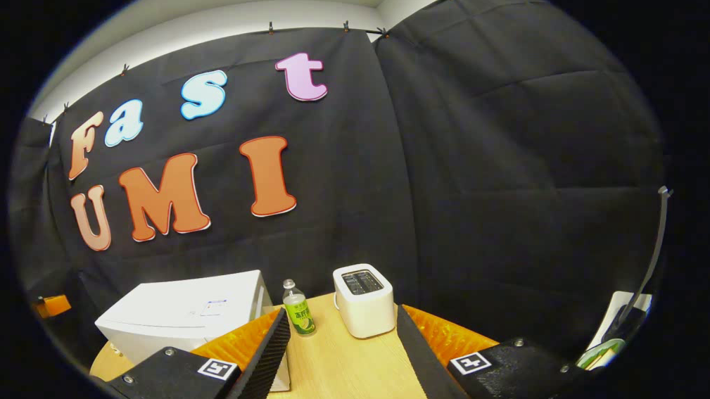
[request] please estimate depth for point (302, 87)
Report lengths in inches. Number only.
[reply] 31
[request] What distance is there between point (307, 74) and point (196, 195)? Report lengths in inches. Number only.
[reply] 27
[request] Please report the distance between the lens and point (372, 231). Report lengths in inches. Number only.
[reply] 37
